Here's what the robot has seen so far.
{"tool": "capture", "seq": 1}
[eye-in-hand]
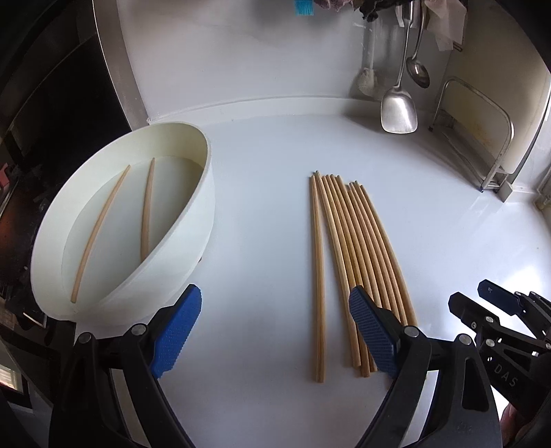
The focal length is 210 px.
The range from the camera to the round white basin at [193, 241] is 6.7 inches.
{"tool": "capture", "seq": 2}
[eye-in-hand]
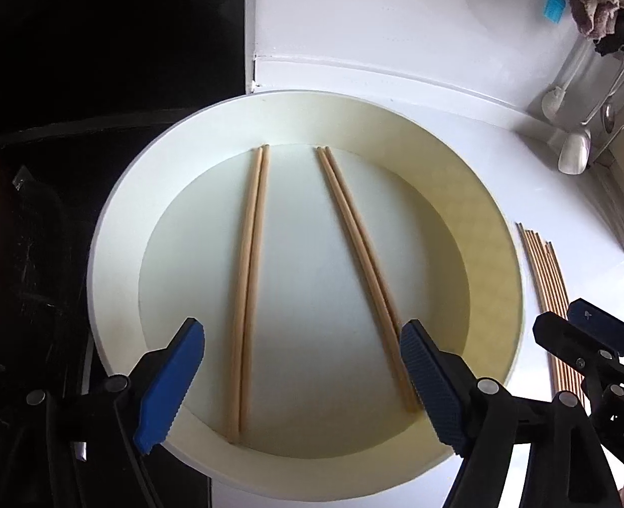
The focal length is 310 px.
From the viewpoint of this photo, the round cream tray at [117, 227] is 6.9 inches away.
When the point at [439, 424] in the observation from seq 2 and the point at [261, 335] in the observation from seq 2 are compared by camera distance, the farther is the point at [261, 335] in the observation from seq 2.
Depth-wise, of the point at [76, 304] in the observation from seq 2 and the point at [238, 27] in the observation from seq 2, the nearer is the point at [76, 304] in the observation from seq 2.
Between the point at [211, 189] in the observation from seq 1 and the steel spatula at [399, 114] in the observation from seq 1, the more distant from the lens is the steel spatula at [399, 114] in the observation from seq 1.
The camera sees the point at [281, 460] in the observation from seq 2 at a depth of 6.2 inches.
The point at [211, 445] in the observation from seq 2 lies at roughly 5.6 inches from the camera.
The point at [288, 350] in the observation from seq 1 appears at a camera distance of 6.2 inches.
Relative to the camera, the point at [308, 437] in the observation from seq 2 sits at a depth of 6.7 inches.
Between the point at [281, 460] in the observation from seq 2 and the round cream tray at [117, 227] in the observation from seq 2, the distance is 7.1 inches.
